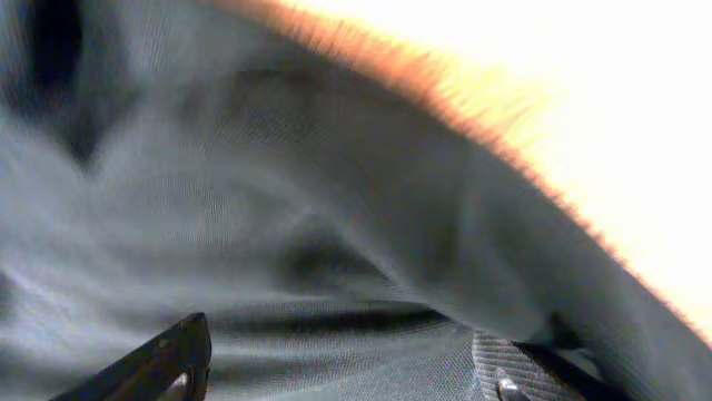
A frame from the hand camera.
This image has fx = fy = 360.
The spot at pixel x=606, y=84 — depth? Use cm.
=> About 6.8 cm
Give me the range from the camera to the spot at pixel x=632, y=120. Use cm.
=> About 6.8 cm
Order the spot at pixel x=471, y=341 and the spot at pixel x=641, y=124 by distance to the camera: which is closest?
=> The spot at pixel x=641, y=124
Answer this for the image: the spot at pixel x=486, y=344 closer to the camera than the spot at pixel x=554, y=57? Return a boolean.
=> False
